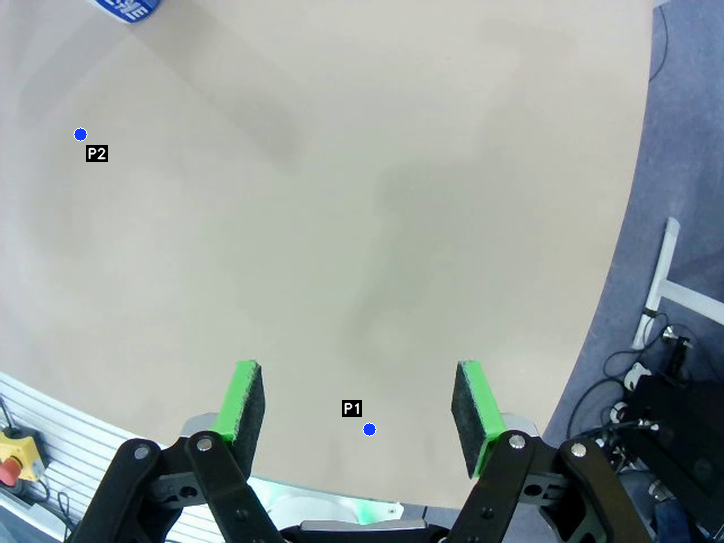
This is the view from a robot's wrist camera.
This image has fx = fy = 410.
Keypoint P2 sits 28.1 cm from the camera.
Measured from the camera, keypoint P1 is 34.9 cm away.
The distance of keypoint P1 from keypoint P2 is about 37.1 cm.
